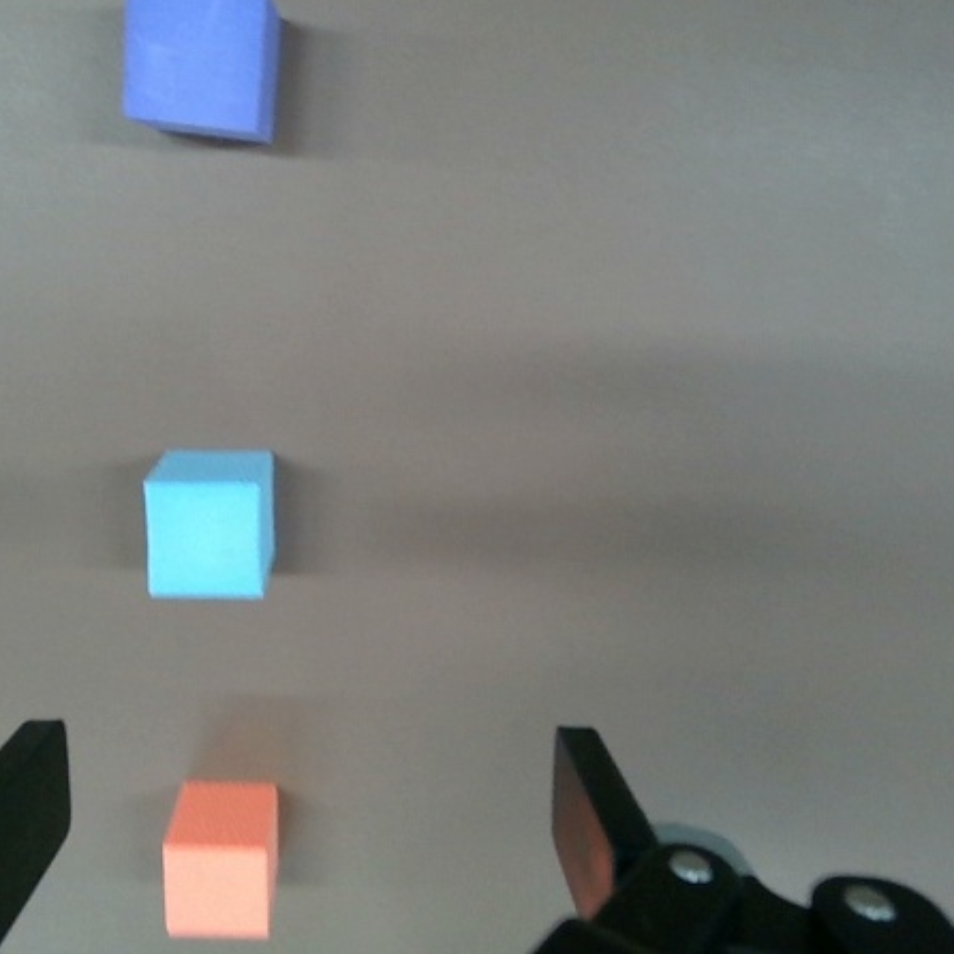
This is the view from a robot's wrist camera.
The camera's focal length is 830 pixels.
tcp to the blue block at <208, 525> along the approach axis, how far
Give it in meters. Answer: 0.255 meters
is the gripper right of the blue block at <208, 525>
Reply YES or NO. Answer: YES
What planar nudge makes the fingers point straight at the orange block at <221, 858>, in meters? Answer: 0.075 meters left, then 0.216 meters down
find the forward offset of the purple block at <199, 56> from the fingertips along the gripper's pointing direction
Give it in meters. Answer: 0.224 meters
Relative to the gripper's current aim, how far over and up or down is the purple block at <199, 56>, in meters? Answer: 0.063 meters left, then 0.206 meters up
Would moving the gripper 0.2 meters in its pointing direction leave it still before the orange block at <221, 858>? Reply YES or NO. Answer: YES
